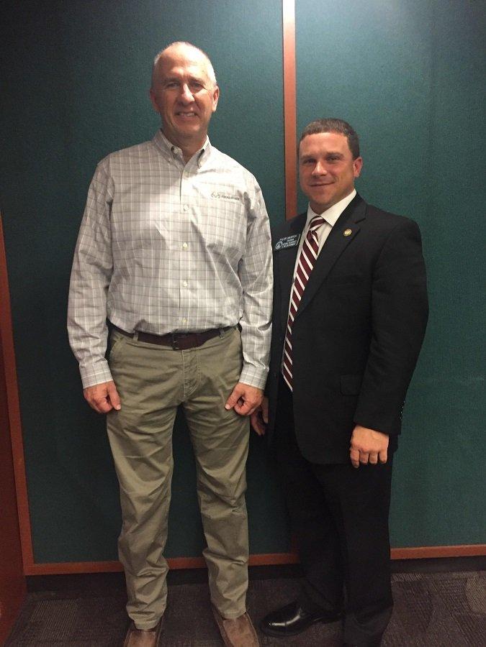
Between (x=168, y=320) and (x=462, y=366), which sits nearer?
(x=168, y=320)

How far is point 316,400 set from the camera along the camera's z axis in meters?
1.46

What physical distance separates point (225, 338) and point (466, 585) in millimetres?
1422

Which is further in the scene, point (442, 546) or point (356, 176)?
point (442, 546)

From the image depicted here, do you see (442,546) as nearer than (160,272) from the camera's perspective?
No

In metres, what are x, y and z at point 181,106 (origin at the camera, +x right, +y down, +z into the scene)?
(-0.18, -0.64, 1.42)

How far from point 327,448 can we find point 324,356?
0.28 metres

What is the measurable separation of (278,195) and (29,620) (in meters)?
1.86

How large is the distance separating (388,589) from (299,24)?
1930mm

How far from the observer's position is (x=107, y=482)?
76.4 inches

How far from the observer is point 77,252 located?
1.48 m

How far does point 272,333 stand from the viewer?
5.26 feet

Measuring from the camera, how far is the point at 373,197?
1802 mm

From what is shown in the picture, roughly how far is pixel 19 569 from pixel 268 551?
1.00 m

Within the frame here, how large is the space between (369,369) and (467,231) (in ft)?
2.68

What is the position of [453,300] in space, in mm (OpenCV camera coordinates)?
(814, -87, 1863)

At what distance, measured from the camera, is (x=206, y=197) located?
1.49m

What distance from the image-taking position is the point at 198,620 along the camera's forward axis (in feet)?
5.90

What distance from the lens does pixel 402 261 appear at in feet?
4.39

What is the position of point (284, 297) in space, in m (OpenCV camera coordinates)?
(0.13, -0.08, 1.56)

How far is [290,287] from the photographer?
156 cm
